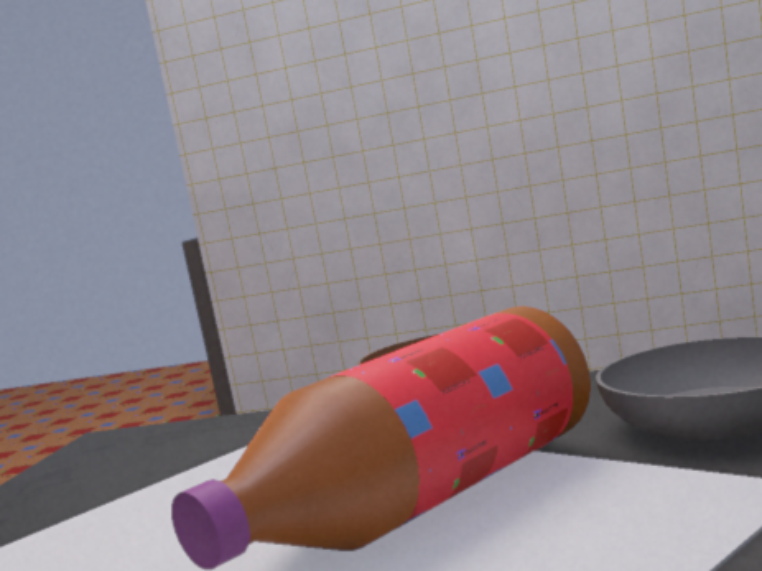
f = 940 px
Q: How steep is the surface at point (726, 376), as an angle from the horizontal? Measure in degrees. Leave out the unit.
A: 45
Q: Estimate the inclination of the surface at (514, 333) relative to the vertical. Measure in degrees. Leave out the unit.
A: 58
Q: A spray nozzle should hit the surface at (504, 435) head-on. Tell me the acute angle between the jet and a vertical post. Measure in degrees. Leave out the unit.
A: 77
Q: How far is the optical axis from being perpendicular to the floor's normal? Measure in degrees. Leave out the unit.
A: 7
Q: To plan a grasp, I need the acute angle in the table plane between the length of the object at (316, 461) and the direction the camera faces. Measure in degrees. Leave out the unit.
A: 46
